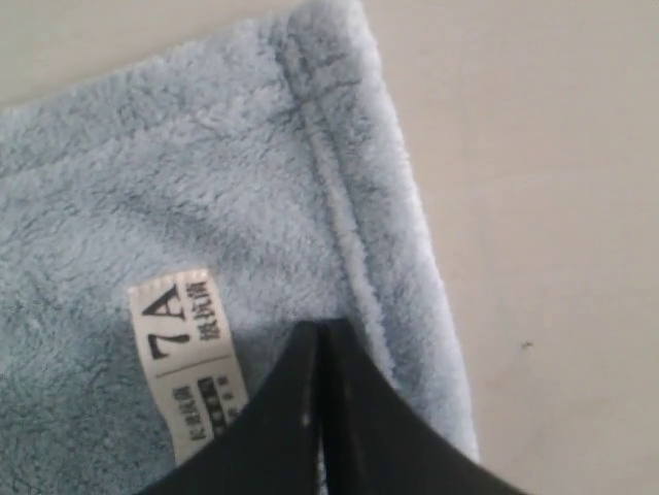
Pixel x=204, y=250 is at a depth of 11.2 centimeters.
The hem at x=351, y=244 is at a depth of 11.1 centimeters.
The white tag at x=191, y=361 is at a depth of 11.3 centimeters.
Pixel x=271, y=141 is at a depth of 11.1 centimeters.
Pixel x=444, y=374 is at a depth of 11.1 centimeters.
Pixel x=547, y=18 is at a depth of 10.8 centimeters.
